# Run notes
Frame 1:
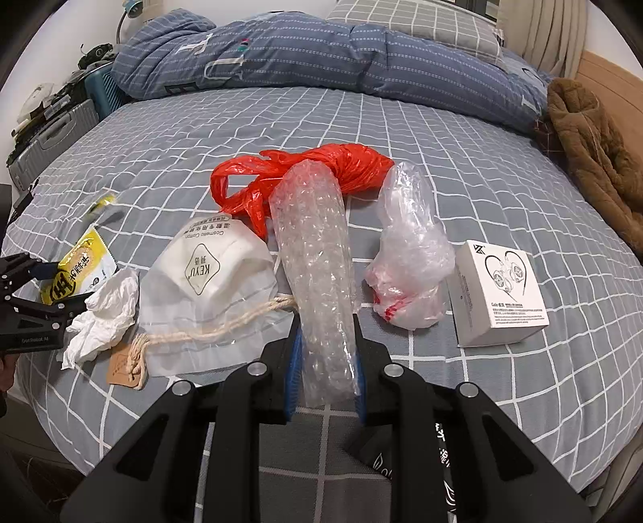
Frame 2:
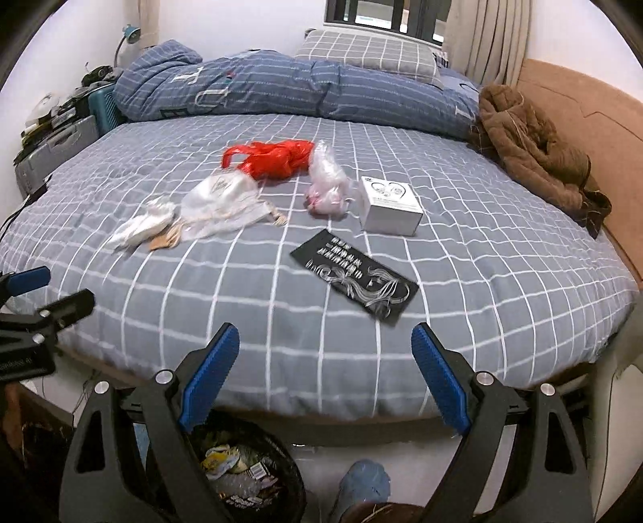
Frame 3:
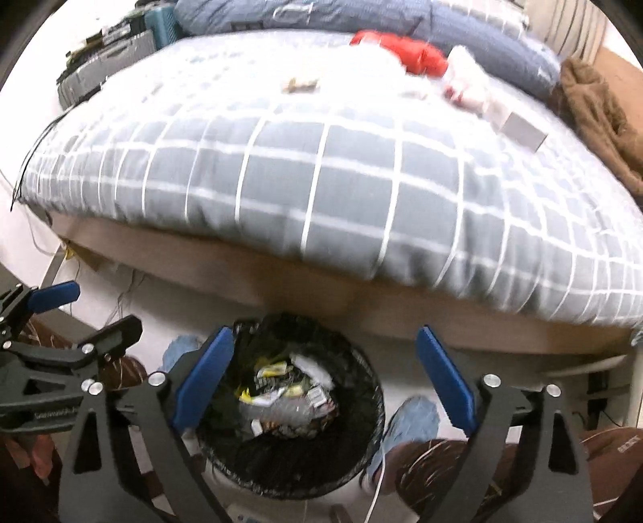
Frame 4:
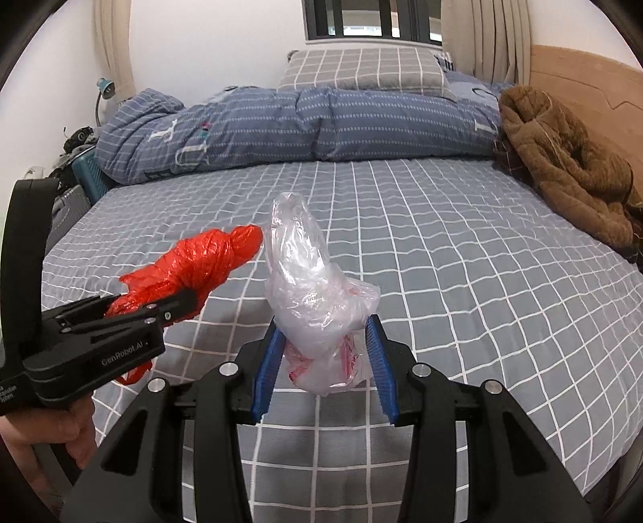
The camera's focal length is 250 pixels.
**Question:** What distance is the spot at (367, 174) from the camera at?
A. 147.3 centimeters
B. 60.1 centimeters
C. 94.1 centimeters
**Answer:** B. 60.1 centimeters

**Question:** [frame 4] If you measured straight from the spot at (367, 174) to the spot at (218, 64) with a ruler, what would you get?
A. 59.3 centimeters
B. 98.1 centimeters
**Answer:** B. 98.1 centimeters

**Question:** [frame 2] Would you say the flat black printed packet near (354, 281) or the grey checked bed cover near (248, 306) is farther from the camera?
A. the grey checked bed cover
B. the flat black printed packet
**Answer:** B. the flat black printed packet

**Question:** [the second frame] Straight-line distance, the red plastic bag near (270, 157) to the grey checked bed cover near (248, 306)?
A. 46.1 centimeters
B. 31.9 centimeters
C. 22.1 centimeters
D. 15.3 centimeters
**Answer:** C. 22.1 centimeters

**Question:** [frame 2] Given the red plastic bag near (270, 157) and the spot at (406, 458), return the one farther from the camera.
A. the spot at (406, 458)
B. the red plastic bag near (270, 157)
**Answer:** A. the spot at (406, 458)

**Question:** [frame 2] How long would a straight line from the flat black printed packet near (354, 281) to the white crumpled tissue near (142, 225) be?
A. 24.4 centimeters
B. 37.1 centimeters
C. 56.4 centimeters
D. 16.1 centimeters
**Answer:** A. 24.4 centimeters

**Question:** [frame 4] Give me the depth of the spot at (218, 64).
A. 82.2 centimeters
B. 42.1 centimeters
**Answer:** A. 82.2 centimeters

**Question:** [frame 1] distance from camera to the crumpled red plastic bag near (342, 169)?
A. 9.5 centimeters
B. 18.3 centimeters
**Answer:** B. 18.3 centimeters

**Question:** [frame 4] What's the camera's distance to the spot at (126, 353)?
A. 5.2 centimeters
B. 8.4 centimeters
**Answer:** B. 8.4 centimeters

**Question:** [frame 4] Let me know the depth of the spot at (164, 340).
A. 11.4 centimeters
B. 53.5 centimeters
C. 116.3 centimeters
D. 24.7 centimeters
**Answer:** D. 24.7 centimeters

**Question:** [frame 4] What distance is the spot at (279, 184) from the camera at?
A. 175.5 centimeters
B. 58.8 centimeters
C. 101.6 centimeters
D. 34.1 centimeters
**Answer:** B. 58.8 centimeters

